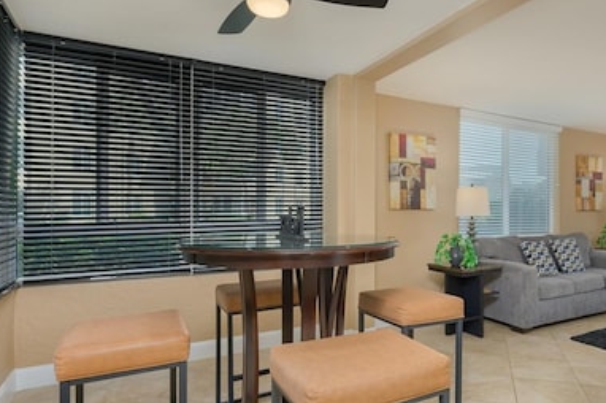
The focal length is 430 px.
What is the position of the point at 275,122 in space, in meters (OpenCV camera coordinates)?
(-0.20, -0.68, 3.84)

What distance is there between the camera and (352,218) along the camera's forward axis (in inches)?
144

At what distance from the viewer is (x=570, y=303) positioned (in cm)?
389

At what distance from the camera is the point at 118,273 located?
339 centimetres

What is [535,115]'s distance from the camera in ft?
15.9

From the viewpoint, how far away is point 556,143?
5341 mm

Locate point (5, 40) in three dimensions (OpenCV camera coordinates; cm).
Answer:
(-170, -94, 292)

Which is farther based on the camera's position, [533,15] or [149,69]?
[149,69]

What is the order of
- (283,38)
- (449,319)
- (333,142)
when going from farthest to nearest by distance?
(333,142) → (283,38) → (449,319)

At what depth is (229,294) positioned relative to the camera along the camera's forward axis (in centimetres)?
244

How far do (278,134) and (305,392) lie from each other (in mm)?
2922

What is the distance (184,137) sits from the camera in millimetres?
3555

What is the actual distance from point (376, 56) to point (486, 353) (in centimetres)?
252

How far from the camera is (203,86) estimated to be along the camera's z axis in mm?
3632

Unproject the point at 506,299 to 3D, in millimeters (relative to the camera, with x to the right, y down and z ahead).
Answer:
(2001, 960, 3883)

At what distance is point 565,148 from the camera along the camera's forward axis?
5393 millimetres

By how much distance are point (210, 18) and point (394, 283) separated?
9.57 ft

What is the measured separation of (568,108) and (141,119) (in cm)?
436

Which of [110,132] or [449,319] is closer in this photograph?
[449,319]

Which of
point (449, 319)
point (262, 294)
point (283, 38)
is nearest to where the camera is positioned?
point (449, 319)

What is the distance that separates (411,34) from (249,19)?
45.6 inches

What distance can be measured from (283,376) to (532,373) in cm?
234

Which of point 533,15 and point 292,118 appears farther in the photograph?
point 292,118
